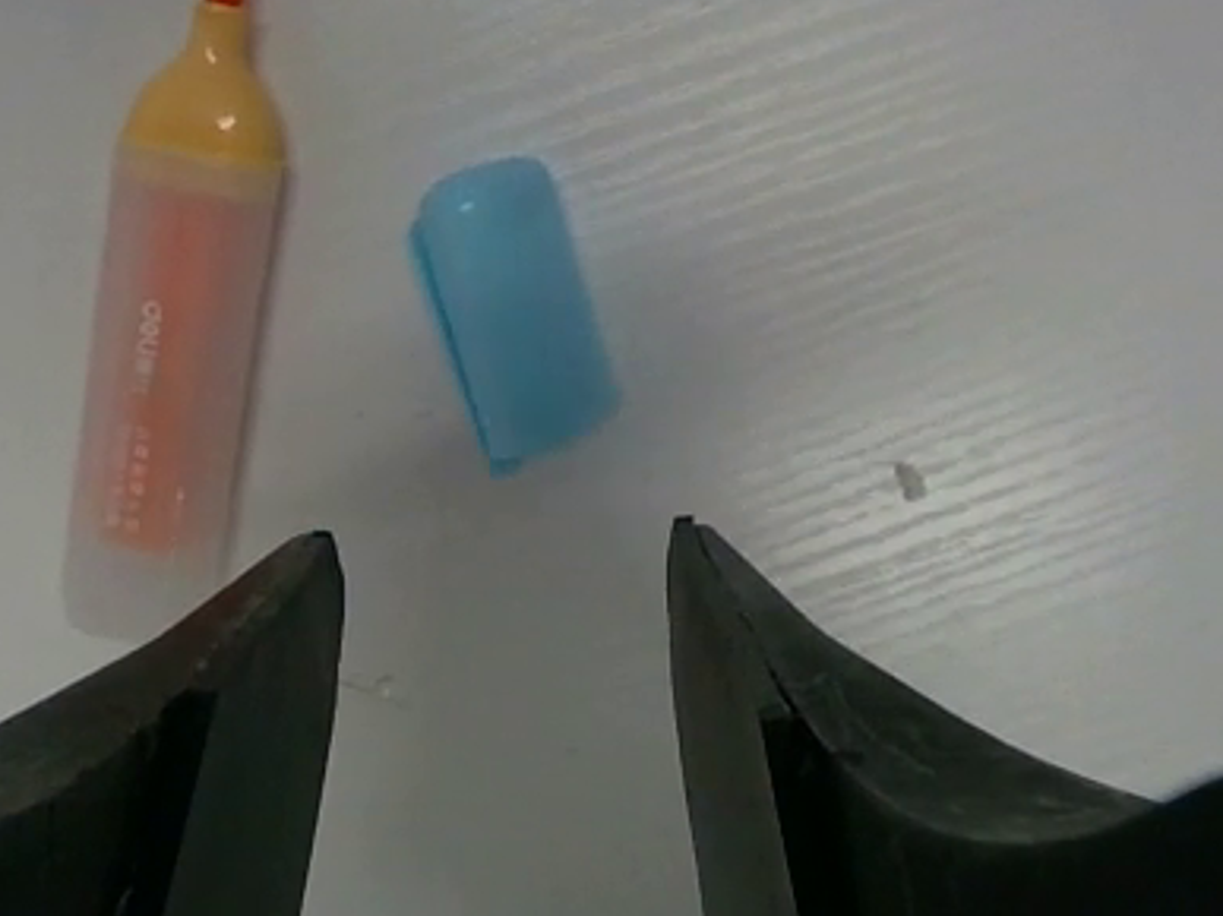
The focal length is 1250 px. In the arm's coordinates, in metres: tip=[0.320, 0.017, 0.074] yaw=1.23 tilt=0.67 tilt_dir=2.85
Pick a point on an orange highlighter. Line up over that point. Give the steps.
Orange highlighter: pixel (200, 165)
Going straight down, the gripper lands at: (522, 470)
Gap right in the image ≈ -0.044 m
Gap up in the image ≈ 0.045 m
Image right, in the arm's axes = (cos(yaw), sin(yaw)) = (cos(1.23), sin(1.23)) = (0.334, 0.942)
Image up, in the arm's axes = (-sin(yaw), cos(yaw)) = (-0.942, 0.334)
Move = gap right × image right + gap up × image up = -0.044 × (0.334, 0.942) + 0.045 × (-0.942, 0.334) = (-0.057, -0.026) m
Target = tip + move = (0.320, 0.017) + (-0.057, -0.026) = (0.263, -0.009) m
Distance to move = √((-0.057)² + (-0.026)²) = 0.063 m
Lined up before moving (within 0.02 m)? 0.063 ≥ 0.02, so no
